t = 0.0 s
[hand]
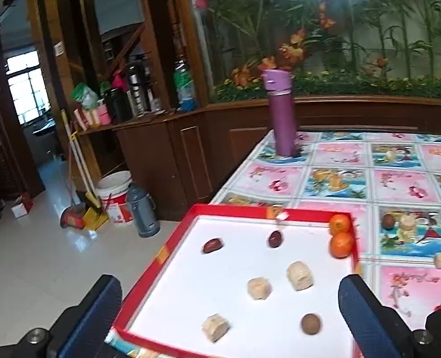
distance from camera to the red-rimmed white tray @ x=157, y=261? 0.36 m
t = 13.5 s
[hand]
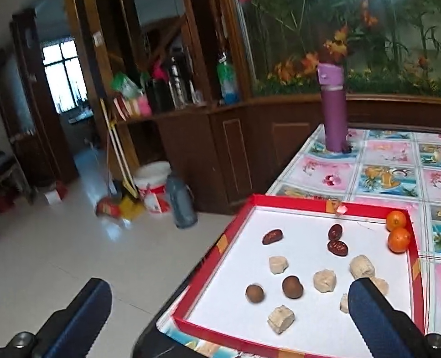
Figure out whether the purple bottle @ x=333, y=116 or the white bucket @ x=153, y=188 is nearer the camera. The purple bottle
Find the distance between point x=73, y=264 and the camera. 1.68 m
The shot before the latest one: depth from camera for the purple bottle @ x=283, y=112 0.65 m
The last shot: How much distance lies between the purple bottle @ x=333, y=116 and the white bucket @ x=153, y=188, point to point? 1.52 m
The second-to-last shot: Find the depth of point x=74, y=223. 2.07 m
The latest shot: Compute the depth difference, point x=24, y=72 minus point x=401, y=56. 1.54 m
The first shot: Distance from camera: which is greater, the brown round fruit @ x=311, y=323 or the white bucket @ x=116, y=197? The white bucket
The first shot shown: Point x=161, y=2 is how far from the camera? 1.49 m
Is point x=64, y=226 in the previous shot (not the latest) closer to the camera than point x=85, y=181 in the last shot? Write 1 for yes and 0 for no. 1
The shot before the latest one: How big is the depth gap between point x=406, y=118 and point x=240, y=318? 0.89 m
